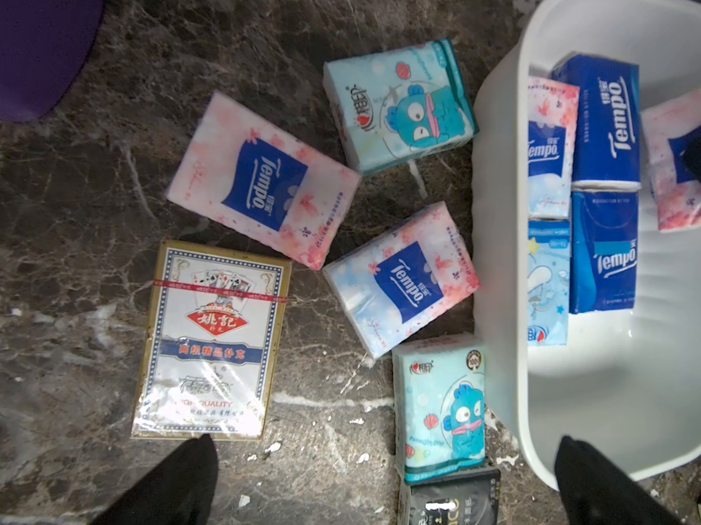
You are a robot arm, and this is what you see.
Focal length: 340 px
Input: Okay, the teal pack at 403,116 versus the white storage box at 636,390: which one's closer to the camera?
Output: The teal pack
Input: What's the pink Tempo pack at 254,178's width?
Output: 4.8 cm
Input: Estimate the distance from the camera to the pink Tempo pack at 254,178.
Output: 15.3 cm
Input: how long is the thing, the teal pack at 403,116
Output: 7.3 cm
